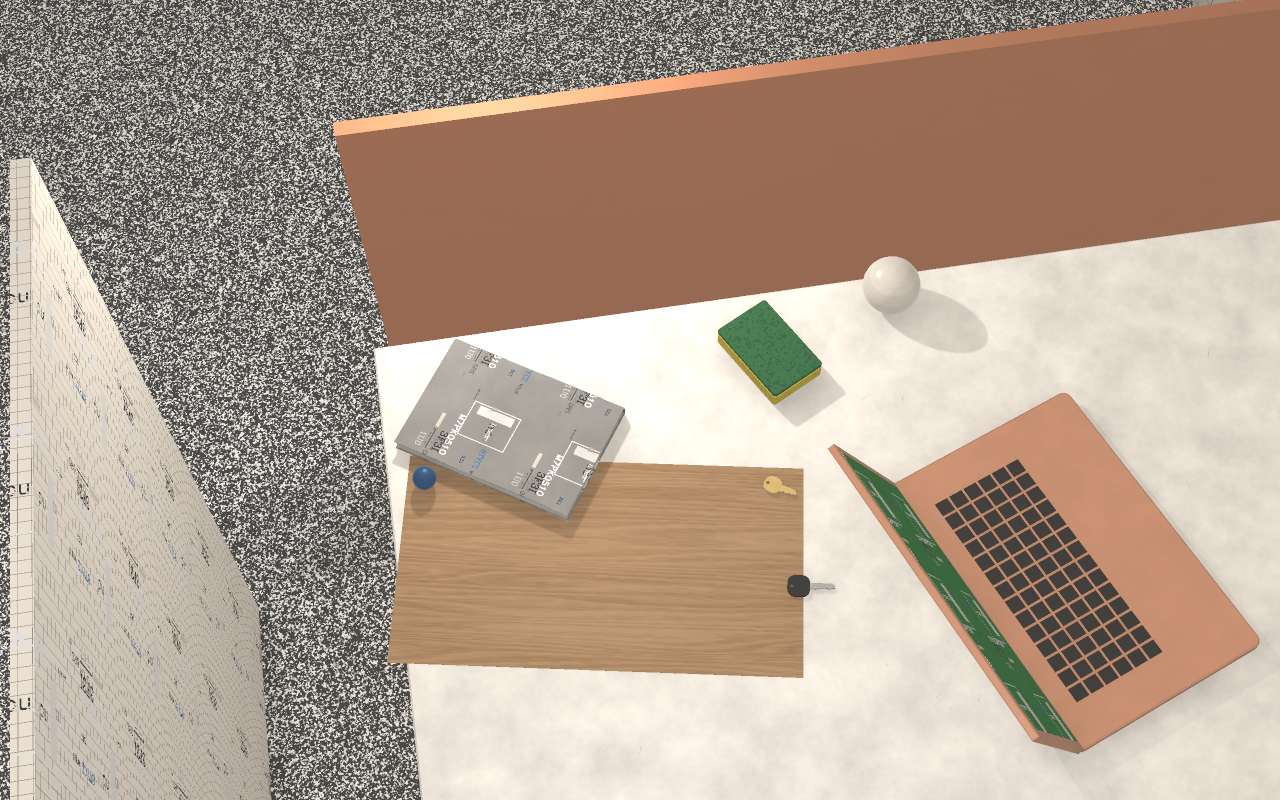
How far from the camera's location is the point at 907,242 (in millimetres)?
2613

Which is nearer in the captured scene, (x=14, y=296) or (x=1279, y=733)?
(x=14, y=296)

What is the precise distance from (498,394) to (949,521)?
52.5 cm

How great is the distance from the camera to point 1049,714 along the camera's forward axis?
6.207 ft

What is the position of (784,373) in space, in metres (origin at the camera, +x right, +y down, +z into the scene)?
(0.164, -0.030, 2.135)

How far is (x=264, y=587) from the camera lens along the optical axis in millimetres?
2824

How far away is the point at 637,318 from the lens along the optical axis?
220.2 cm

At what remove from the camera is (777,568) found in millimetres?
2049

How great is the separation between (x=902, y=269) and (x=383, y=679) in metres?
1.063

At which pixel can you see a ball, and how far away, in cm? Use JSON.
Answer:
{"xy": [891, 285], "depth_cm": 214.7}

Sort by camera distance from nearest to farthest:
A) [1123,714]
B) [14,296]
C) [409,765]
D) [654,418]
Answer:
[14,296]
[1123,714]
[654,418]
[409,765]

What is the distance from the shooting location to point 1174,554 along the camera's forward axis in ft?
6.691

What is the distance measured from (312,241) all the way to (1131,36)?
4.678 feet

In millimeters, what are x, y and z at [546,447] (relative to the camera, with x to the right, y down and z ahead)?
(-105, 53, 2105)

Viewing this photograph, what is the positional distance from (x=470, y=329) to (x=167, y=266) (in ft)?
2.373

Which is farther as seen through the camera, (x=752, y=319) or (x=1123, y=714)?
(x=752, y=319)

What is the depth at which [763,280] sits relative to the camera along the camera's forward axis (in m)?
2.641

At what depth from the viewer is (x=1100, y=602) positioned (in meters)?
2.013
